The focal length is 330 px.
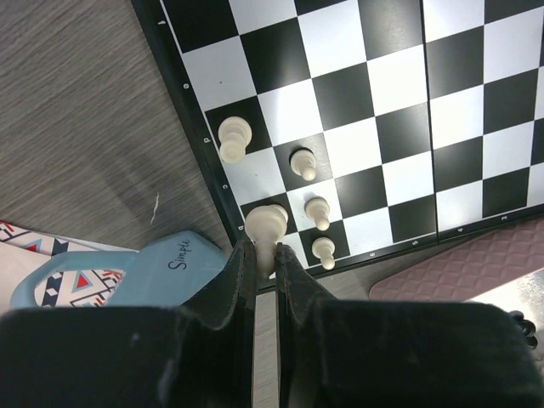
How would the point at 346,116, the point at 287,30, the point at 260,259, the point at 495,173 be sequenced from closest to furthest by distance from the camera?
1. the point at 260,259
2. the point at 287,30
3. the point at 346,116
4. the point at 495,173

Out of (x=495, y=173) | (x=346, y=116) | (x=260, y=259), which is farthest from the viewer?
(x=495, y=173)

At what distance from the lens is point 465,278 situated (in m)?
0.237

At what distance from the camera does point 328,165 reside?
20.9 centimetres

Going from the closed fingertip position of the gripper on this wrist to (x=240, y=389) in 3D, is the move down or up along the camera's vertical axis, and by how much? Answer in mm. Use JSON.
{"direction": "down", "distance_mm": 20}

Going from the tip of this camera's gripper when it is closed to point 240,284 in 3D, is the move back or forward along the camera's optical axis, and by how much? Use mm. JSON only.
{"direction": "back", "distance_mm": 57}

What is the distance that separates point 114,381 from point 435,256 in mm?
279

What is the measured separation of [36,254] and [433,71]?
0.291 m

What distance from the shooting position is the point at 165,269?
0.602 feet

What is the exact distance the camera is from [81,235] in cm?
23.9

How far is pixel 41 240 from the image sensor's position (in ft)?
0.779

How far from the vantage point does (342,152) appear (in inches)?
8.11

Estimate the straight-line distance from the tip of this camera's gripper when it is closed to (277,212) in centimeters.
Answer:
1.6

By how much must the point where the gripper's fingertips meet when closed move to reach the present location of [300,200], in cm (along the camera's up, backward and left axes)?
(2.2, -7.0, -2.1)

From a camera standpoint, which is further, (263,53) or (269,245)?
(263,53)

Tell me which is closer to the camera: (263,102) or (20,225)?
(263,102)

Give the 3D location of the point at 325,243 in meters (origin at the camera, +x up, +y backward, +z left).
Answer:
(-0.026, -0.230, -0.036)

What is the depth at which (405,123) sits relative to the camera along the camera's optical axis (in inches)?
7.87

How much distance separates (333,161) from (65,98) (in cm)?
16.6

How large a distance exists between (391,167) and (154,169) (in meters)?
0.154

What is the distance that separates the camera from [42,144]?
208 millimetres

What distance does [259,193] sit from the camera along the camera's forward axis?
8.47 inches

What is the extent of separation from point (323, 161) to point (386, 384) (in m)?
0.185

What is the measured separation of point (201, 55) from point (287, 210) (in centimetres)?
10.6

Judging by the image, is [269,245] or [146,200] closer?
[269,245]

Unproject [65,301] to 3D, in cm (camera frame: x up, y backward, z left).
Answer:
(-7.6, -26.3, 16.6)

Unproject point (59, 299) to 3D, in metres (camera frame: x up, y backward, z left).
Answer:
(-0.075, -0.262, 0.169)
